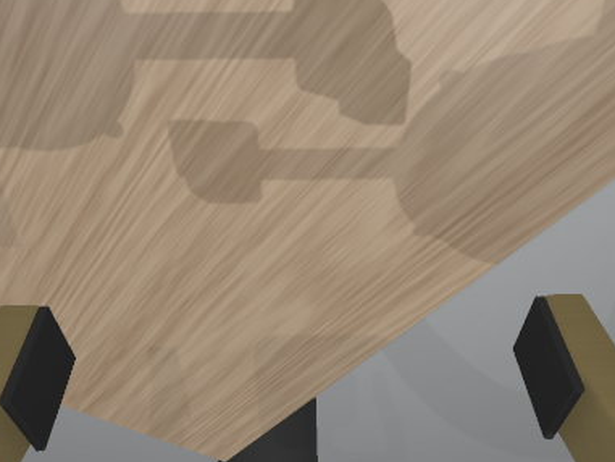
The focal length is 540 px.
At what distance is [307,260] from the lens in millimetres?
217

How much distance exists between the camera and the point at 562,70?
17.0cm

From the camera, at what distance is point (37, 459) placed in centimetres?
157.7

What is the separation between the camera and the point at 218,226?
0.674 ft

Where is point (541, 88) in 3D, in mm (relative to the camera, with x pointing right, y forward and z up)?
(73, 174, 44)

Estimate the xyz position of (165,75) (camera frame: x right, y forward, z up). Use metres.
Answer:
(-0.043, 0.170, 0.046)

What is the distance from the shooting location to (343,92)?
17.4cm

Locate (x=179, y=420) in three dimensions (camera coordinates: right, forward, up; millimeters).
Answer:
(-70, 288, -104)

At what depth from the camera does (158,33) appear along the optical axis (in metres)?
0.16

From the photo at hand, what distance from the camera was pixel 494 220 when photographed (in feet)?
0.67

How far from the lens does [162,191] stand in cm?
19.5

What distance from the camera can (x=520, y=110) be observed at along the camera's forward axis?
0.18 m
